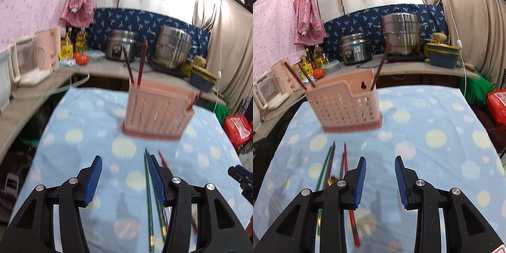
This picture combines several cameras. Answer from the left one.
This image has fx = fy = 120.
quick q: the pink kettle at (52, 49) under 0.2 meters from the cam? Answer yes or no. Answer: no
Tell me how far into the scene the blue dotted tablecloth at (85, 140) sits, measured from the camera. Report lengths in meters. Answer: Its depth is about 0.300 meters.
